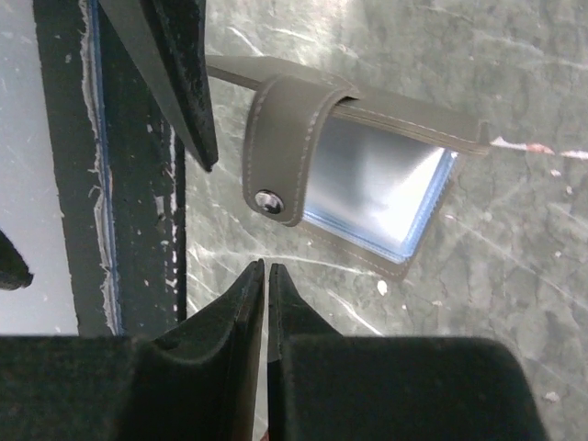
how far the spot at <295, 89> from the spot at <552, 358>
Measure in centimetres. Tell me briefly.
Estimated: 18 cm.
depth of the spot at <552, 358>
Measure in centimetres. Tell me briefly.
Maybe 19 cm.
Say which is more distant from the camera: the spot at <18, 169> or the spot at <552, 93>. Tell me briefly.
The spot at <18, 169> is deeper.
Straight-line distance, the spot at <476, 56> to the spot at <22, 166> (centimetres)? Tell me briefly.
Straight line: 34 cm.
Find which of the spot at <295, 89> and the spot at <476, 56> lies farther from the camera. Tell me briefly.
The spot at <476, 56> is the more distant one.
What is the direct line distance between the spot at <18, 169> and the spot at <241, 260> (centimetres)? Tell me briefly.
22 cm or so.
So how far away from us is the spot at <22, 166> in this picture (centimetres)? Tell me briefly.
I'd say 32 cm.
